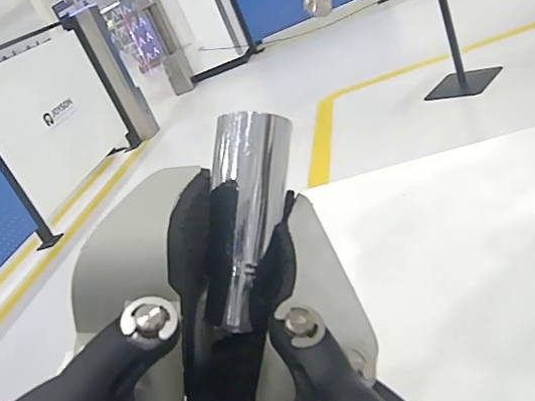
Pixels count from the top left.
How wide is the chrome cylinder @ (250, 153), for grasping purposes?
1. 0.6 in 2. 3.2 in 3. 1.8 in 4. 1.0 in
1
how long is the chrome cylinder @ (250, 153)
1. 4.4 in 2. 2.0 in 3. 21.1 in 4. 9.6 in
2
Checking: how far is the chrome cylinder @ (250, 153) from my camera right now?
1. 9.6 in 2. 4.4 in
2
